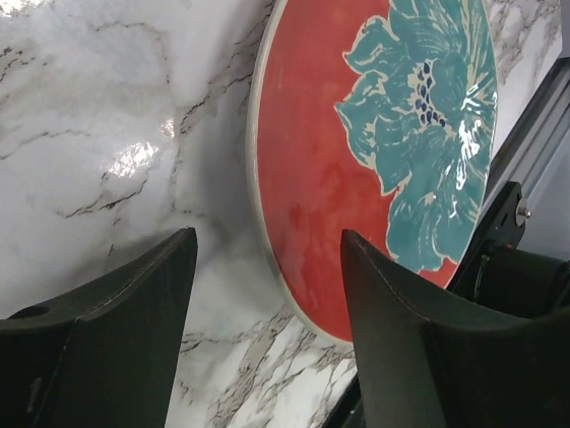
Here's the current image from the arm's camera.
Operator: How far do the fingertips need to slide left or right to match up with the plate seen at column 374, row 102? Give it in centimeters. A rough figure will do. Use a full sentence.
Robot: Taken left-right from the claw, the plate seen at column 374, row 102 is located 5 cm to the right.
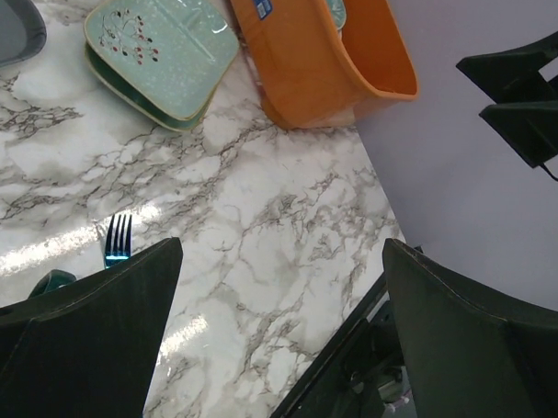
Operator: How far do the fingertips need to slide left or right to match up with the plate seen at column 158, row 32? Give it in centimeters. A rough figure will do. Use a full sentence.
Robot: Taken left-right from the claw, the plate seen at column 158, row 32 is located 15 cm to the left.
